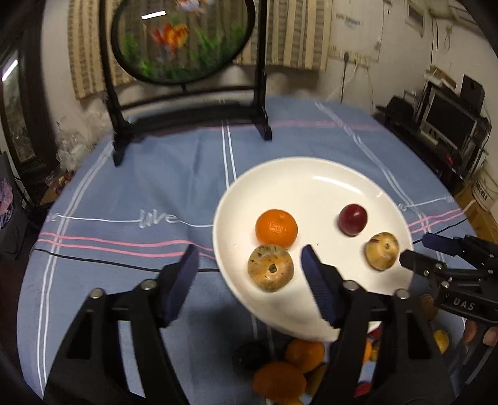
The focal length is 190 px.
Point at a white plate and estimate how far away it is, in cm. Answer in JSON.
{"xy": [326, 183], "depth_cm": 27.9}
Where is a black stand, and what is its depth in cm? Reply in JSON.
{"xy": [186, 40], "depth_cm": 27.1}
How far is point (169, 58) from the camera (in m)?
0.29
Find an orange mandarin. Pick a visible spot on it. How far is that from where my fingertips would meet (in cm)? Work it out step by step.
Where the fingertips would meet: at (248, 247), depth ~ 13.1 cm
Orange mandarin: at (276, 228), depth ~ 18.7 cm
Forward = object depth - fingertip depth = 18.7 - 13.1 = 5.6 cm
Right of the fingertips ~ 2.8 cm
Down from the fingertips ~ -0.4 cm
Straight-line distance = sqrt(forward**2 + right**2 + down**2) = sqrt(5.6**2 + 2.8**2 + (-0.4)**2) = 6.3 cm
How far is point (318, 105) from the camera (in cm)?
53.7
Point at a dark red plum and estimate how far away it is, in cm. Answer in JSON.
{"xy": [353, 219], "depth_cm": 20.4}
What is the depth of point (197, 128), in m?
0.43
